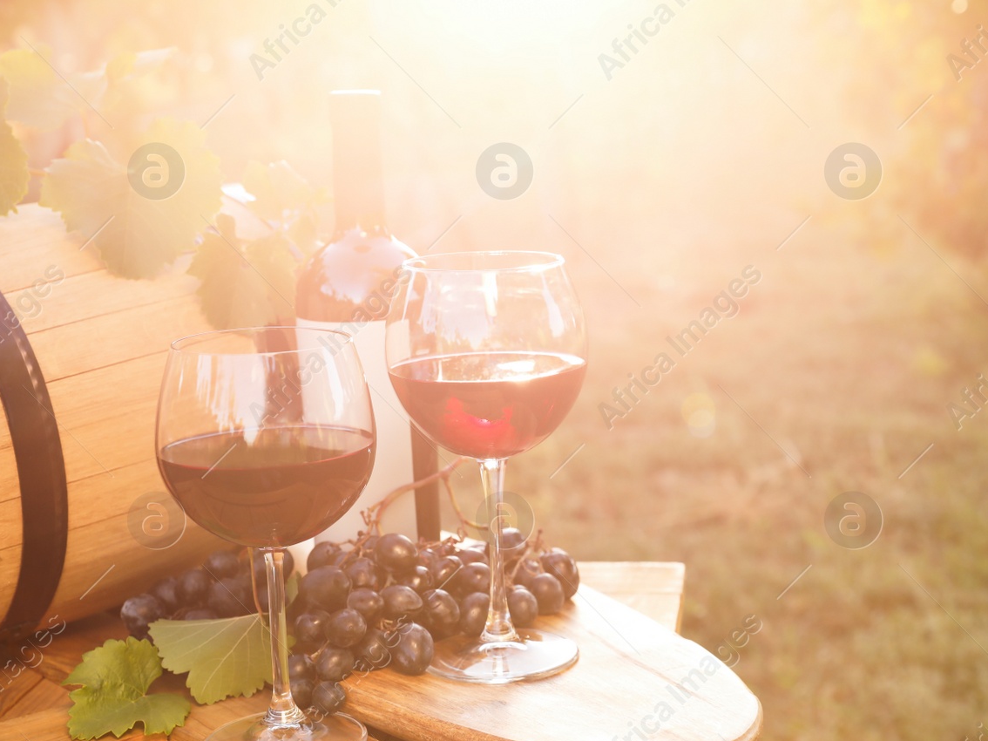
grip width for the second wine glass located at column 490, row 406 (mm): 84
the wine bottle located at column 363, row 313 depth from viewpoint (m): 0.844
